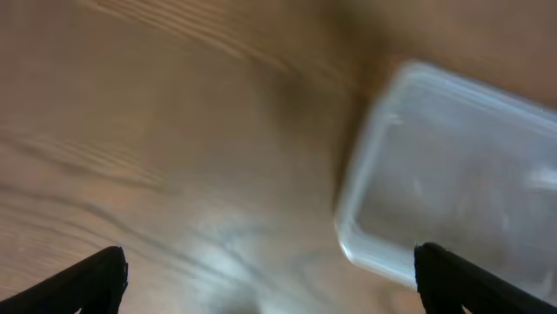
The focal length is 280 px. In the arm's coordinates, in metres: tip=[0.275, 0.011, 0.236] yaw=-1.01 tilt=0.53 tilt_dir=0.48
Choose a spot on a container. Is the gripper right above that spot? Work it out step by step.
Container: at (451, 182)
Spot straight below the gripper: (269, 200)
Offset right in the image ≈ 0.226 m
Offset up in the image ≈ 0.023 m
Image right, in the arm's axes = (cos(yaw), sin(yaw)) = (cos(-1.01), sin(-1.01)) = (0.532, -0.847)
Image up, in the arm's axes = (-sin(yaw), cos(yaw)) = (0.847, 0.532)
Move = offset right · image right + offset up · image up = 0.226 · (0.532, -0.847) + 0.023 · (0.847, 0.532) = (0.140, -0.179) m
Goal = tip + move = (0.275, 0.011) + (0.140, -0.179) = (0.415, -0.168) m
Distance to move = √(0.140² + (-0.179)²) = 0.227 m
Lined up (within 0.02 m)? 0.227 ≥ 0.02, so no
